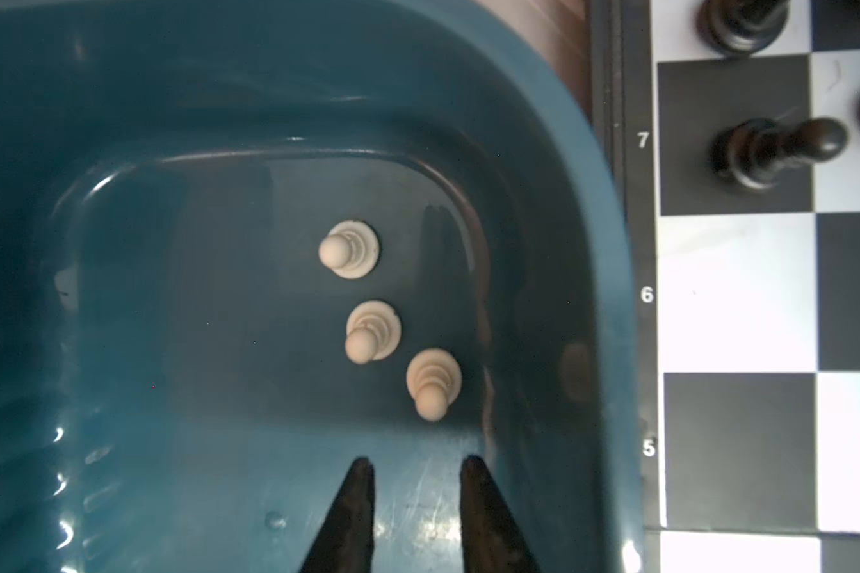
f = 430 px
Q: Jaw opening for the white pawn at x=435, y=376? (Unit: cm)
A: 1.6 cm.
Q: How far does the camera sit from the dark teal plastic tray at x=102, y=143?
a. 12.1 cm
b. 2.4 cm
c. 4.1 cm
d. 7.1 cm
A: a
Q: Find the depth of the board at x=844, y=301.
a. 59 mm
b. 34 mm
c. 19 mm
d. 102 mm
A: d
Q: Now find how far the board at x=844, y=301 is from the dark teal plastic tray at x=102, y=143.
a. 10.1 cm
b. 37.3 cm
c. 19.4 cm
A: c
